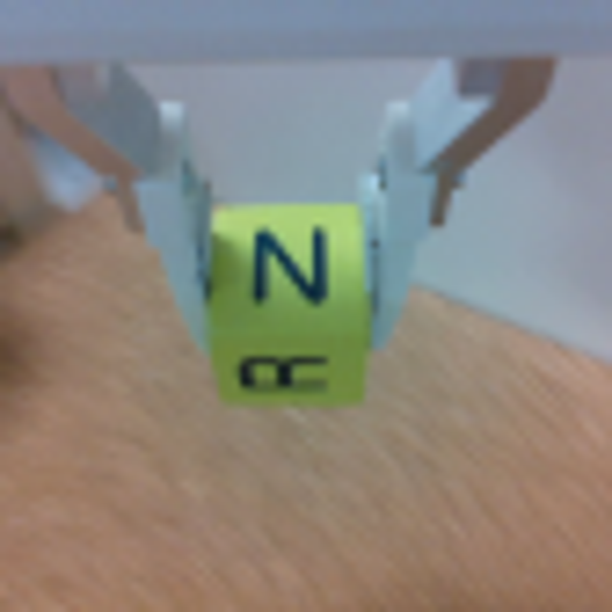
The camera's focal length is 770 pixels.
> If you measured straight from the surface at x=265, y=564 to the surface at x=579, y=338 with a ruler, what would you get in mm?
Roughly 183 mm.
> Guess how far the surface at x=265, y=564 is from the lens. Report lengths in mm.
Roughly 321 mm.
> please estimate depth for the surface at x=91, y=382
Report lengths in mm.
Roughly 397 mm.
